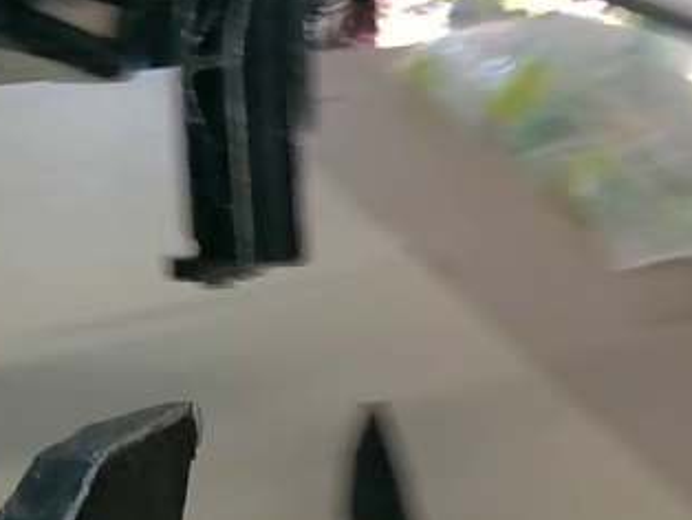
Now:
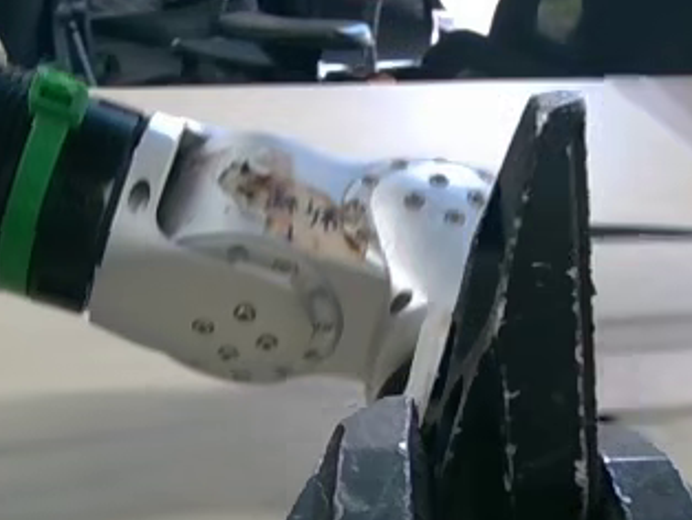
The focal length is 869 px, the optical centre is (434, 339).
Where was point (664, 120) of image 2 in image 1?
hidden
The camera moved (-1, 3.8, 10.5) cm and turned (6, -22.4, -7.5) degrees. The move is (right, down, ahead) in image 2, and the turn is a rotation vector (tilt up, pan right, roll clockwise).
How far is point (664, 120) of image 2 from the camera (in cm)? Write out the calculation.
Match in image 1: hidden, so can't triangulate
Depth by eye: about 58.8 cm
